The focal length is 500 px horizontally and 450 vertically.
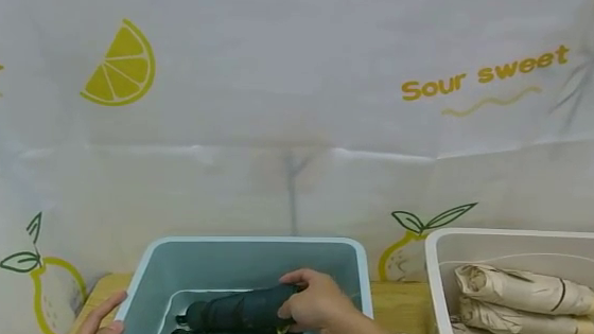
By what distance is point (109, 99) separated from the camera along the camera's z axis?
603 mm

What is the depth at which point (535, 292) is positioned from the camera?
57.8 cm

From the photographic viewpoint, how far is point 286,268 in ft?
2.16

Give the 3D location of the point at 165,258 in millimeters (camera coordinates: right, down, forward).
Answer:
(-182, 141, 672)

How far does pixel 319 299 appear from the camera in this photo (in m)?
0.51

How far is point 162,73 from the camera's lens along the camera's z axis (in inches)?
22.90

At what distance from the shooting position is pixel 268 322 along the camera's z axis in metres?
0.59

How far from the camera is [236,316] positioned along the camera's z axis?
23.84 inches

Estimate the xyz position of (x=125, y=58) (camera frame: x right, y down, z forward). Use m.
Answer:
(-0.192, -0.132, 0.570)

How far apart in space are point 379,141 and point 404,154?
0.117 ft

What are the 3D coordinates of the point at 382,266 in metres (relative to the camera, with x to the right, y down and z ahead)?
(0.131, 0.171, 0.749)

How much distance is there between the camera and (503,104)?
0.56 m

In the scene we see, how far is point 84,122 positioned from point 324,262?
363mm

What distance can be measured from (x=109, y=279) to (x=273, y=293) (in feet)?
1.03

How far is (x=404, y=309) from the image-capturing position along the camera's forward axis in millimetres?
693
